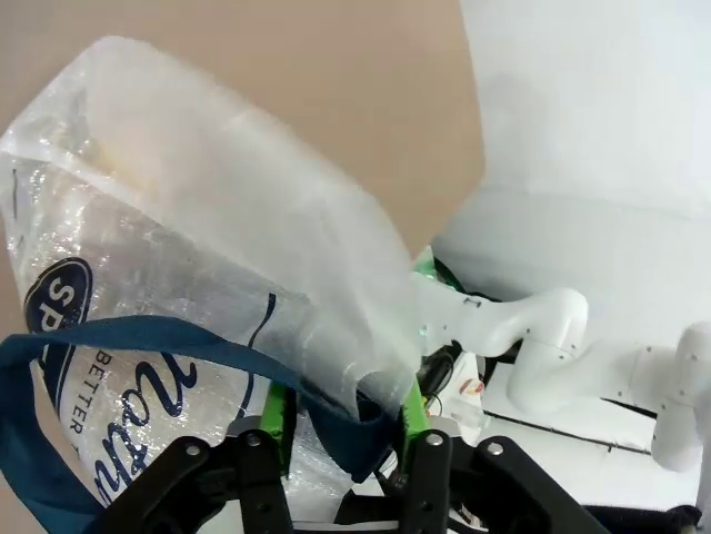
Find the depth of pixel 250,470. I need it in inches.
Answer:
3.4
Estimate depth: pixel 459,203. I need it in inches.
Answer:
27.6
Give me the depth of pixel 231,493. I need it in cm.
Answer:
9.2
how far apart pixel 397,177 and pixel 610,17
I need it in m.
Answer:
0.617
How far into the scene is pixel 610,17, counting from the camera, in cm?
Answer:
59.3
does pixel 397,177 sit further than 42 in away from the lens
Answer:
no
